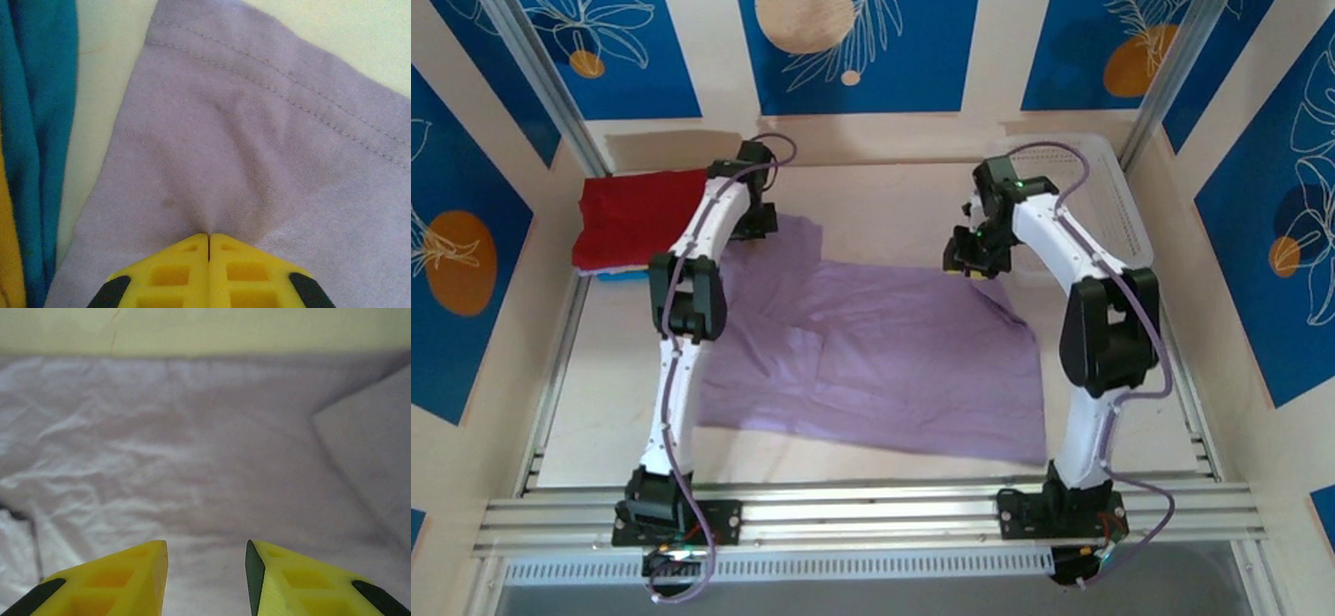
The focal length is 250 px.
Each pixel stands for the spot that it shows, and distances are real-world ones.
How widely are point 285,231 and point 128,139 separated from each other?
6.6 cm

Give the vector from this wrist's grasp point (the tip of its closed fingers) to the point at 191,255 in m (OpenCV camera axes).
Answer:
(-0.006, -0.005, -0.019)

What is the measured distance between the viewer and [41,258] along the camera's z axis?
0.09 metres

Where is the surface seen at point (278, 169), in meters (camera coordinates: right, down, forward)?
(0.025, 0.006, 0.088)

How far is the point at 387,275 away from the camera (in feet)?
0.30

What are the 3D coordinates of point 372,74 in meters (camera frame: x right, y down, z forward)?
(0.053, -0.025, 0.080)

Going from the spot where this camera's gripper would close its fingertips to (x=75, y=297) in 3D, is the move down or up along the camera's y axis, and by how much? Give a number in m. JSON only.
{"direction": "down", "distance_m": 0.022}

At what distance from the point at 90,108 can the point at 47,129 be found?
0.63 inches

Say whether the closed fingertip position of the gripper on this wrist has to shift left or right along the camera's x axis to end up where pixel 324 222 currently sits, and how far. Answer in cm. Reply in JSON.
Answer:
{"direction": "right", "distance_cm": 4.0}

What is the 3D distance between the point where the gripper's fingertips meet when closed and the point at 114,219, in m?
0.04

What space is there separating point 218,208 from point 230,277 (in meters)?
0.03

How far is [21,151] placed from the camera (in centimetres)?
8.0

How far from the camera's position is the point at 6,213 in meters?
0.07

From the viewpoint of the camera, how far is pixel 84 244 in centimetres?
10.0

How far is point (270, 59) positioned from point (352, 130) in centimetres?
3.6

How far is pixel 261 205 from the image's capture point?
0.09 m

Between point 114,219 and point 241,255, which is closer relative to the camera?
point 241,255

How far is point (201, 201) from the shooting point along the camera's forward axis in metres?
0.09

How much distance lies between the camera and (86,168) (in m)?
0.09

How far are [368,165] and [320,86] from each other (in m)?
0.03

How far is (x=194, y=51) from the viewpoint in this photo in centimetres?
8.3

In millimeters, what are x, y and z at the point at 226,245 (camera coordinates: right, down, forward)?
(7, 30, 82)

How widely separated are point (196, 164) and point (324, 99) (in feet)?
0.16
